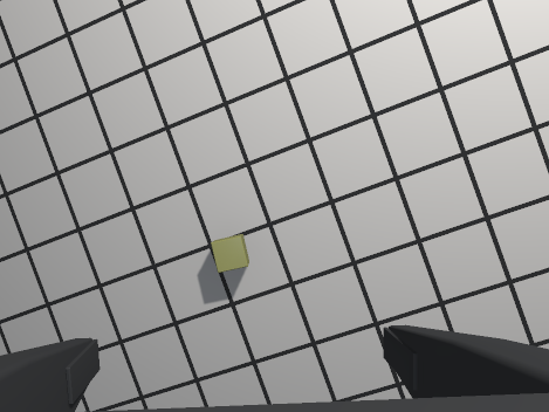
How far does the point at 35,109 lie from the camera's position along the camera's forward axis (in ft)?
0.743

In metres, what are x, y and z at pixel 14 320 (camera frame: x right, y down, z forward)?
(-0.210, 0.092, 0.224)

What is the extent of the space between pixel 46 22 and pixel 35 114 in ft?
0.227

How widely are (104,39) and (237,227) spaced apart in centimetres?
17.3

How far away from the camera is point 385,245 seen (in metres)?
0.234

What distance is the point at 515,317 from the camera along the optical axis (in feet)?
0.775

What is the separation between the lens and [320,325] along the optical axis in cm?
23.2

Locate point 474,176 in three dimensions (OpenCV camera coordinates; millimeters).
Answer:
(134, -19, 236)

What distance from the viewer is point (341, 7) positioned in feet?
0.771

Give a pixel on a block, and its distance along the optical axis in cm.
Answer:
(230, 253), 20.9 cm

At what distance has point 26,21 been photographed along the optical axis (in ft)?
0.745

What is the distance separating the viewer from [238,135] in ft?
0.759

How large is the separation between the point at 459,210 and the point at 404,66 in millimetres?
106

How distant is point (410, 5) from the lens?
0.776 feet
